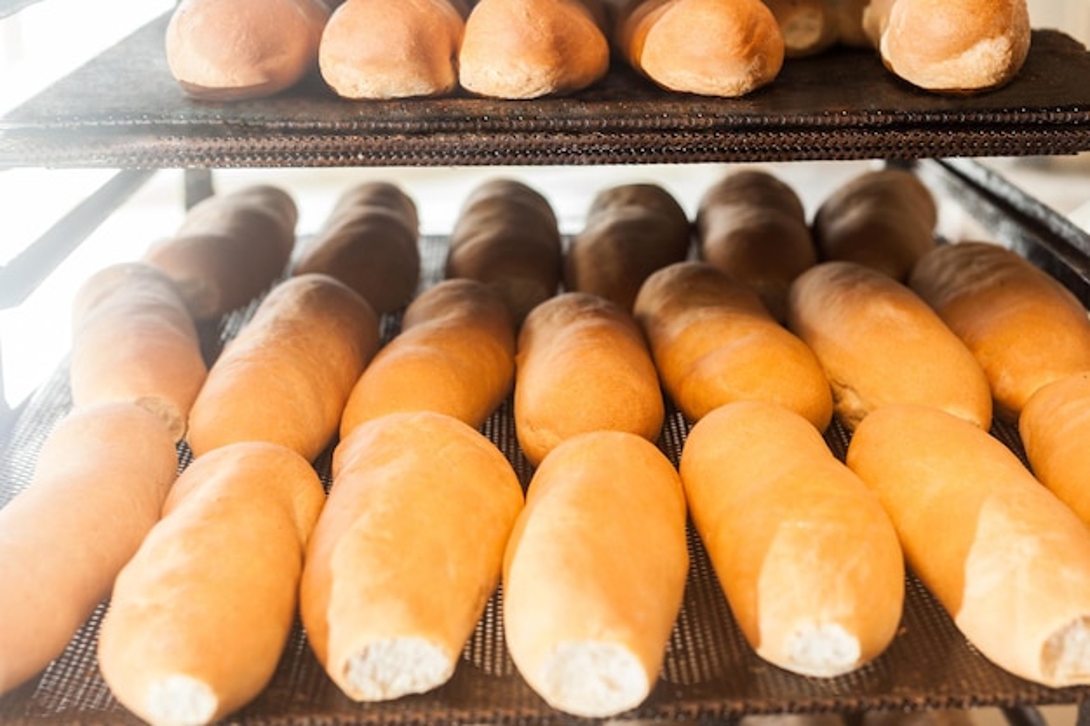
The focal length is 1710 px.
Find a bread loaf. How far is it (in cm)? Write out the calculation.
Pixel: (594, 573)
Edges: (577, 712), (615, 434)
Size in pixels = √((615 − 577)² + (712 − 434)²) = 281 px
Actual size ≈ 14.5 cm
Distance = focal length × actual size / size in pixels = 1710 × 14.5 / 281 = 88.2 cm
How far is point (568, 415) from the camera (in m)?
1.057
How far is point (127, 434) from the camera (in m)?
1.023
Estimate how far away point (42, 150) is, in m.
0.961
